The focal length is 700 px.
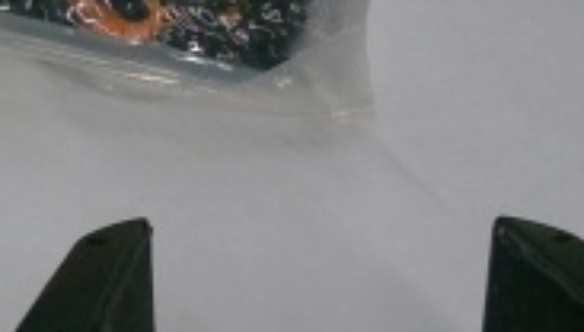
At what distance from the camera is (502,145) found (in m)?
0.21

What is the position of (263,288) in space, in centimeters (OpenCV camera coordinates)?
(-0.7, 2.9, 16.0)

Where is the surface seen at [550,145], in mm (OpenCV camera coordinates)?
(76, -6, 210)

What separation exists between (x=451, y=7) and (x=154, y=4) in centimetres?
11.0

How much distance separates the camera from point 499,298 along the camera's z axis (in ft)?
0.32

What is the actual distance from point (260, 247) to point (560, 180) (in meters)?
0.09

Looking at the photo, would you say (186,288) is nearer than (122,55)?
Yes

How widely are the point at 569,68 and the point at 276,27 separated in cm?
10.1

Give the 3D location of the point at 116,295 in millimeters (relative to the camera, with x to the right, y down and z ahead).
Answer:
(-20, 15, 78)

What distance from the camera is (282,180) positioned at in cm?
18.7

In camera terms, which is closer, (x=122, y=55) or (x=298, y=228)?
(x=298, y=228)

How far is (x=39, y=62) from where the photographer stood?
8.39 inches

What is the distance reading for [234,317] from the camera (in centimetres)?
15.4

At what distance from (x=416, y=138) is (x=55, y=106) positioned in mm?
105

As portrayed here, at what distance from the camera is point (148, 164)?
0.611ft

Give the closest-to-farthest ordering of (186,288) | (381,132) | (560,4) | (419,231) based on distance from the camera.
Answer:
1. (186,288)
2. (419,231)
3. (381,132)
4. (560,4)

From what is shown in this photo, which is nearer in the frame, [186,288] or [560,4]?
[186,288]

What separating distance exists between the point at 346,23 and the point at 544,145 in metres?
0.08

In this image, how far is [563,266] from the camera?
8.4cm

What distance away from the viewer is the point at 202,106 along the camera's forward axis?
0.677 feet

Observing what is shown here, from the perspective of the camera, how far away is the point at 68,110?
199 mm

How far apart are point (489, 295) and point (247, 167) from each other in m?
0.10

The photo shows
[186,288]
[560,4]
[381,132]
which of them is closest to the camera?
[186,288]
